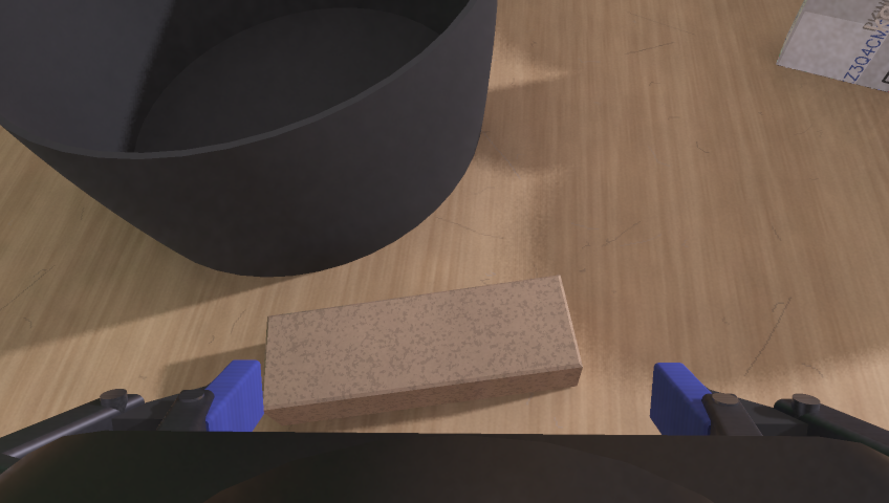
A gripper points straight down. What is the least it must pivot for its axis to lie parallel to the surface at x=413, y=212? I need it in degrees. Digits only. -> 9
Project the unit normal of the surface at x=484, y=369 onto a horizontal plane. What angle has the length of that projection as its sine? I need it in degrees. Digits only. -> 0
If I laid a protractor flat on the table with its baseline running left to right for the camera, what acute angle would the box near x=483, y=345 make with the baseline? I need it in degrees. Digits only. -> 6
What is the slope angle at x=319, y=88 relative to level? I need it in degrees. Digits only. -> 0
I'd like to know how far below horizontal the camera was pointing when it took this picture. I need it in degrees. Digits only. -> 58
